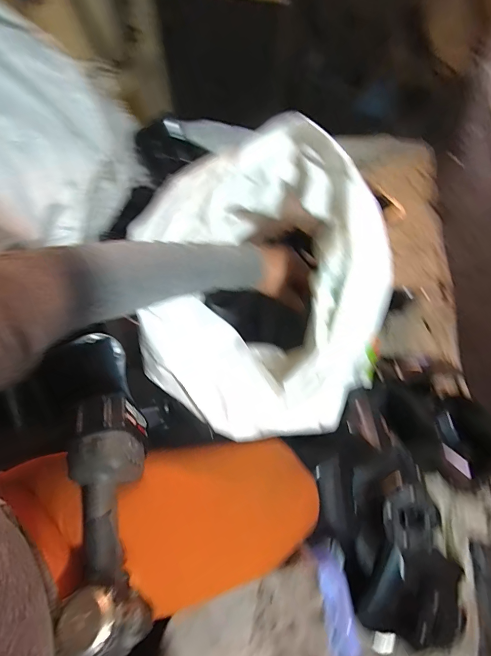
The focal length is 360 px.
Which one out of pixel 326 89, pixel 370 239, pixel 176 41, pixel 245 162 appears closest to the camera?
pixel 370 239

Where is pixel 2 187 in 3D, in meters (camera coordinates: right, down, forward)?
(-0.518, -0.298, 0.756)

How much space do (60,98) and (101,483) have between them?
84.5 cm

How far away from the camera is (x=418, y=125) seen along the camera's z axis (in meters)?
1.542

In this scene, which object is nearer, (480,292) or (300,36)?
(480,292)

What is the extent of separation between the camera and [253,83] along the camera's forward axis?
1356 mm

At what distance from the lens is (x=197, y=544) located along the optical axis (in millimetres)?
443

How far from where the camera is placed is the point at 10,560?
0.713ft

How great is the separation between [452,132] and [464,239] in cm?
76.4

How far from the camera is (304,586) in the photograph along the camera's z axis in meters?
0.482

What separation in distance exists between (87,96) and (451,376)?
3.459 feet

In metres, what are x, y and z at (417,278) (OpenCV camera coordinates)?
(0.489, -0.141, 1.008)

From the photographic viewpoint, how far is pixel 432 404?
792mm

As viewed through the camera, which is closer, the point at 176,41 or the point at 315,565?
the point at 315,565

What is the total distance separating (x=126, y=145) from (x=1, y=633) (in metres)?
1.150

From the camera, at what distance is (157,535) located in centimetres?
43.1

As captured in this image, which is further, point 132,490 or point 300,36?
point 300,36

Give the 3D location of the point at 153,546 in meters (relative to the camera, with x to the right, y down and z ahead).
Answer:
(-0.111, 0.263, 0.428)

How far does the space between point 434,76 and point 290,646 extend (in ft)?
6.238

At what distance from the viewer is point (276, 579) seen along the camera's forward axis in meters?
0.487

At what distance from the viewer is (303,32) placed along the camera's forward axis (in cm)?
121.2

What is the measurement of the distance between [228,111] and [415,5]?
0.804 metres

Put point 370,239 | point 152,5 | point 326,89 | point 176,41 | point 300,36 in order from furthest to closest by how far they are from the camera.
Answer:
point 326,89
point 300,36
point 176,41
point 152,5
point 370,239
